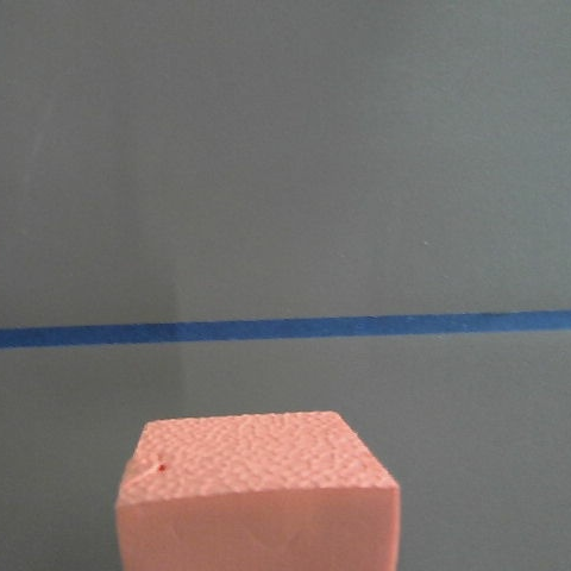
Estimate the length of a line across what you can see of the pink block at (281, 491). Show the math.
True size ≈ 5.8 cm
Edges: (119, 491), (399, 491)
Apparent size = 399 - 119 = 280 px
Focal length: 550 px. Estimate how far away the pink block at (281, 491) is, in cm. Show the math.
Depth = focal length · true size / apparent size = 550 · 5.8 / 280 = 11.4 cm
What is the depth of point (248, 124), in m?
0.289
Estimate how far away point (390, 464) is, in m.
0.277
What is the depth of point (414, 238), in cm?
28.5
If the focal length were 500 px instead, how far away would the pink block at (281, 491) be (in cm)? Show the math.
Depth = focal length · true size / apparent size = 500 · 5.8 / 280 = 10.4 cm
